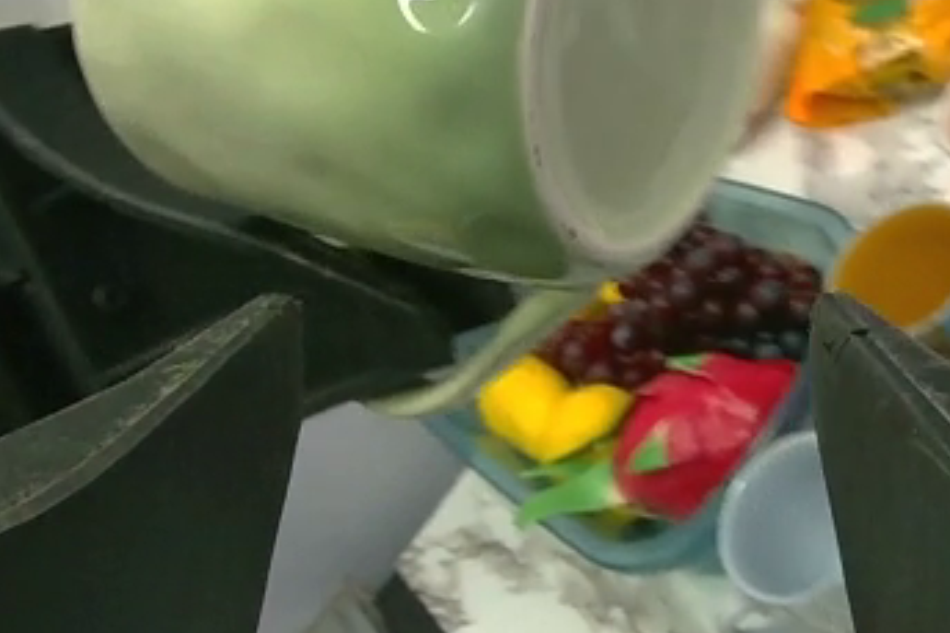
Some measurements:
Lining my fingers up with the pale green mug takes a sideways move of 2 centimeters left.
The pale green mug has a depth from the camera of 14 centimeters.
